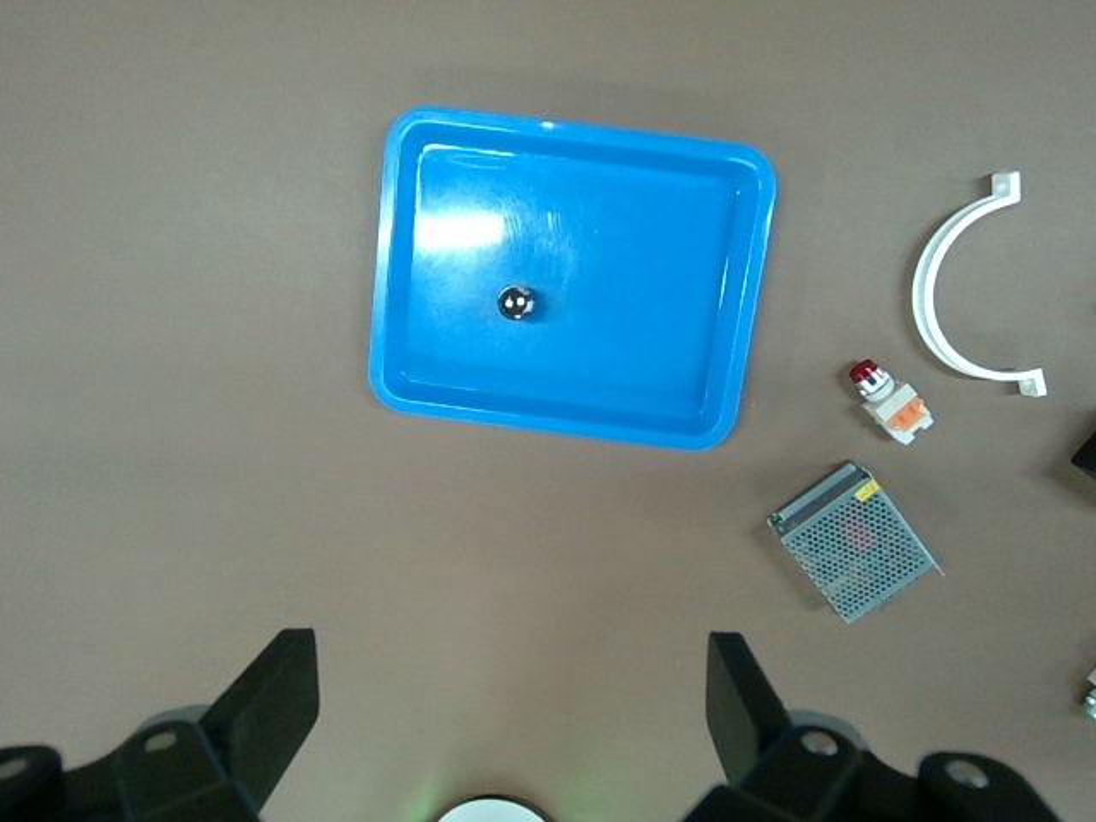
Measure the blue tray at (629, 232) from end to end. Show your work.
Real size ≈ 33.1 cm
Edge pixels: (379, 254), (756, 302)
Size in the image = √((756 − 379)² + (302 − 254)²) = 380 px
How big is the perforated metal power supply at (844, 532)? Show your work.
Real size ≈ 12.0 cm
Edge pixels: (812, 488), (891, 595)
Size in the image = √((891 − 812)² + (595 − 488)²) = 133 px
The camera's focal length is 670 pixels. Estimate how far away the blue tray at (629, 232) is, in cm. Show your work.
Depth = focal length × real size / size in the image = 670 × 33.1 / 380 = 58.4 cm
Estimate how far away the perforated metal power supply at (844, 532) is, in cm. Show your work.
Depth = focal length × real size / size in the image = 670 × 12.0 / 133 = 60.5 cm
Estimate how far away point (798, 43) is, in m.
0.559
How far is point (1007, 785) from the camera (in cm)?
9.3
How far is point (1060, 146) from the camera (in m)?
0.567
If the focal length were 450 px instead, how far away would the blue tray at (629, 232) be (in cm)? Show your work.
Depth = focal length × real size / size in the image = 450 × 33.1 / 380 = 39.2 cm
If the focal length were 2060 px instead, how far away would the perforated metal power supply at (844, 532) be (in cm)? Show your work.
Depth = focal length × real size / size in the image = 2060 × 12.0 / 133 = 185.9 cm
